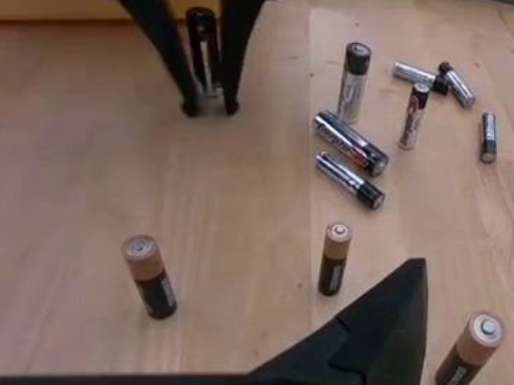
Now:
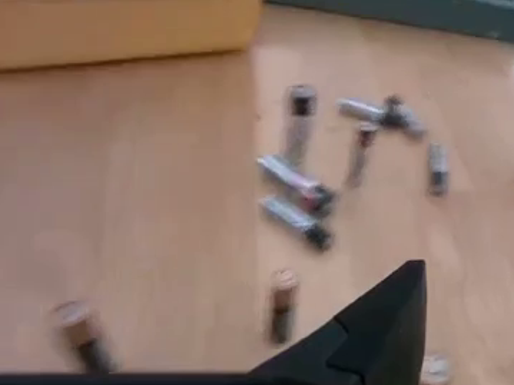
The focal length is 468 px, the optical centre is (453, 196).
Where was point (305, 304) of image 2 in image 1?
[355, 260]
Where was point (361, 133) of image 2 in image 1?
[412, 97]
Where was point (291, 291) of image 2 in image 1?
[344, 245]
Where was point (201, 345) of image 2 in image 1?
[255, 291]
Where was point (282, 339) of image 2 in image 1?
[334, 293]
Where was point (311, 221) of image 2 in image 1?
[363, 179]
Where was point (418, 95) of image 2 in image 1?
[469, 62]
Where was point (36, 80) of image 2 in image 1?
[105, 30]
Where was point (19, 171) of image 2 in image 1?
[89, 114]
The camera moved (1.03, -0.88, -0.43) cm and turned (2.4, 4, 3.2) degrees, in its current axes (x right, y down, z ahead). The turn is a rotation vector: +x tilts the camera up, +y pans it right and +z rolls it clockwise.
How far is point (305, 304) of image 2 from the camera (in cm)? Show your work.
In image 1: (355, 260)
Lens distortion: small
Corrected for the turn = (355, 260) rotated by (-2.4, -4, -3.2) degrees = (324, 288)
Shift in x = 324 - 305 = 19 px
Pixels from centre = 324 - 453 = -129 px
Depth = (focal length · move right - pixels from centre · move ahead) / shift = (468 · 1.03 - (-129) · (-0.43)) / 19 = (482.04 - 55.47) / 19 = 426.57 / 19 = 22.5 cm
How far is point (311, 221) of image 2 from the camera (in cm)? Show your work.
In image 1: (363, 179)
Lens distortion: small
Corrected for the turn = (363, 179) rotated by (-2.4, -4, -3.2) degrees = (328, 205)
Shift in x = 328 - 311 = 17 px
Pixels from centre = 328 - 453 = -125 px
Depth = (focal length · move right - pixels from centre · move ahead) / shift = (468 · 1.03 - (-125) · (-0.43)) / 17 = (482.04 - 53.75) / 17 = 428.29 / 17 = 25.2 cm
